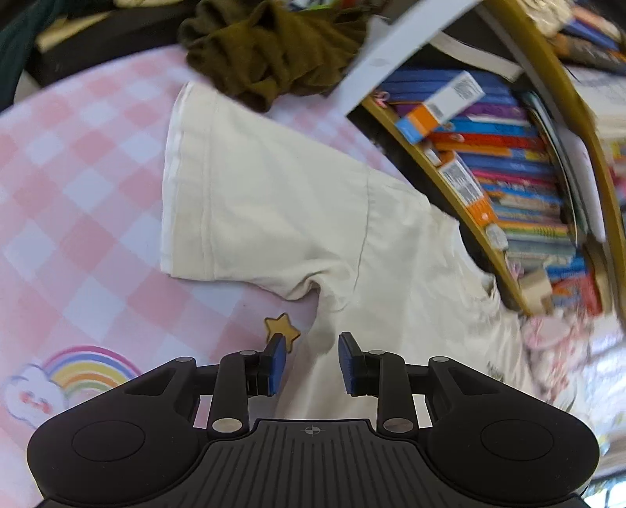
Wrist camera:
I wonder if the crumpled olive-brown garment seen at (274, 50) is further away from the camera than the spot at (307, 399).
Yes

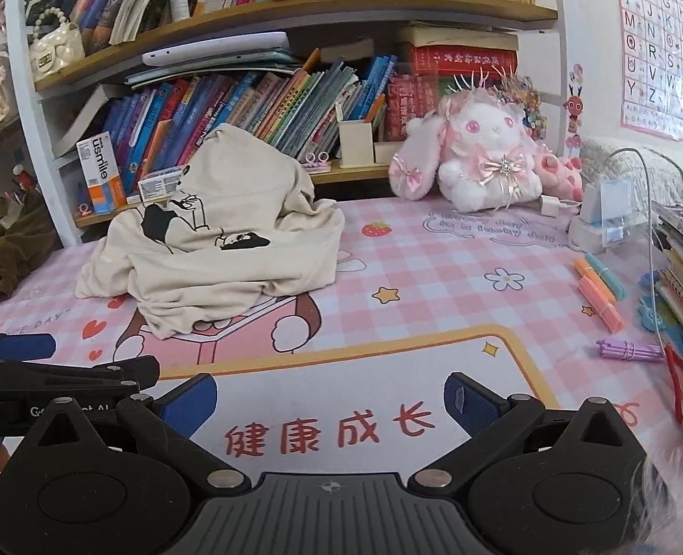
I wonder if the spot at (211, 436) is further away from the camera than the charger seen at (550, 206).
No

